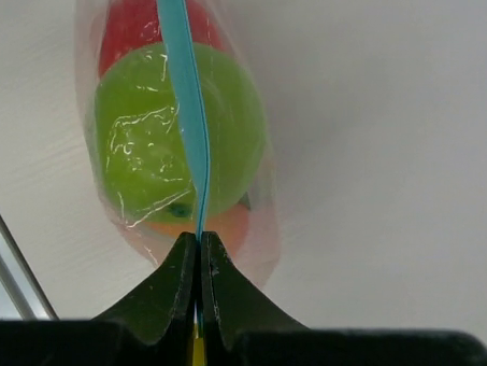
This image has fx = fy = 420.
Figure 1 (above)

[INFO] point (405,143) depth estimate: 0.32 m
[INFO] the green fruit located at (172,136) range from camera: 0.16 m
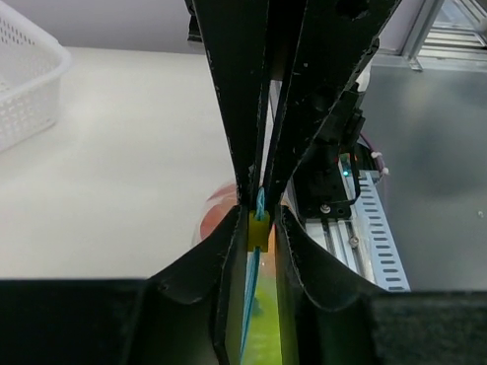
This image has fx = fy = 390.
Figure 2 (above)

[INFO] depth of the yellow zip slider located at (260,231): 0.15 m
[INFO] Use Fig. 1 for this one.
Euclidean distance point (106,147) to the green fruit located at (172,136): 0.03 m
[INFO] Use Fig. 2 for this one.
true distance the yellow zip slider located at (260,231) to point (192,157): 0.40 m
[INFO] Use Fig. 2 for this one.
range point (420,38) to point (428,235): 0.43 m
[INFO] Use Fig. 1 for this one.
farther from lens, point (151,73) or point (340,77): point (340,77)
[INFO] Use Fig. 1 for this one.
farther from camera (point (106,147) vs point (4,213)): point (4,213)
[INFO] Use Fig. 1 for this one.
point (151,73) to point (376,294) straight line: 0.25 m
